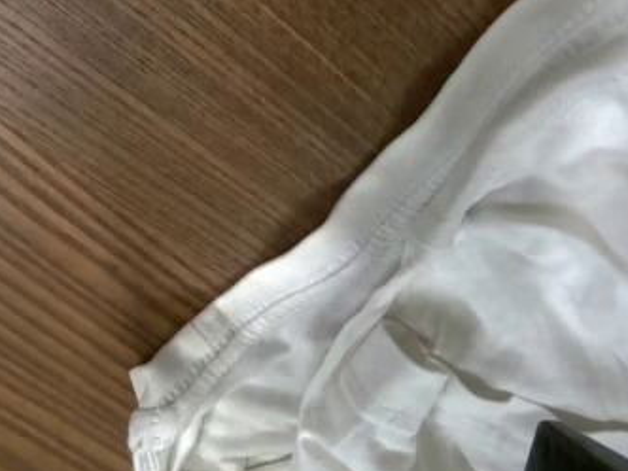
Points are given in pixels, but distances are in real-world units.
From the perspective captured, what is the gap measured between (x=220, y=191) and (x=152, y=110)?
28mm

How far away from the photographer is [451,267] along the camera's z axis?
0.168 m

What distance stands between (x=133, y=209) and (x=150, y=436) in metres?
0.084

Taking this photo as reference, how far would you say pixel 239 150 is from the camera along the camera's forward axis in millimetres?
152

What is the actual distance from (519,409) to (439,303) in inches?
1.76

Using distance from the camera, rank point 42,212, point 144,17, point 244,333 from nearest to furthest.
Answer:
point 144,17 < point 42,212 < point 244,333

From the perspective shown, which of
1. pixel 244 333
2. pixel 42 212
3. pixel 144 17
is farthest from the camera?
pixel 244 333

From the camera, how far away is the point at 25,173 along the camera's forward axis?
0.151 meters

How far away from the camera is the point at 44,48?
0.134 m

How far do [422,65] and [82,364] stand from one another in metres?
0.137

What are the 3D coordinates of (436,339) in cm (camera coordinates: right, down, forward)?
(3.4, 3.0, 18.1)

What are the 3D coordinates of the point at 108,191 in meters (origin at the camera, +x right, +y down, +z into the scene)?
(-0.054, -0.011, 0.156)

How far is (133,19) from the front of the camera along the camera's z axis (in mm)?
132

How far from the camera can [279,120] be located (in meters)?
0.148

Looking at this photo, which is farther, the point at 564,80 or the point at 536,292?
the point at 536,292

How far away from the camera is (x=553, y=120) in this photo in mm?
145

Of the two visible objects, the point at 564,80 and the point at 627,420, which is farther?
the point at 627,420

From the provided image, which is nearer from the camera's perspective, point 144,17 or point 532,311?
point 144,17

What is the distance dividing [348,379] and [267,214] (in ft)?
0.186

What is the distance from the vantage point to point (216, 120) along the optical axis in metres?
0.147

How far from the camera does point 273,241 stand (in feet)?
0.555

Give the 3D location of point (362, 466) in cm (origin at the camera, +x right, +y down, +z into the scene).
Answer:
(1.4, 7.1, 19.2)

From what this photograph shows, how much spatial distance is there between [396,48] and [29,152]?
0.304 feet
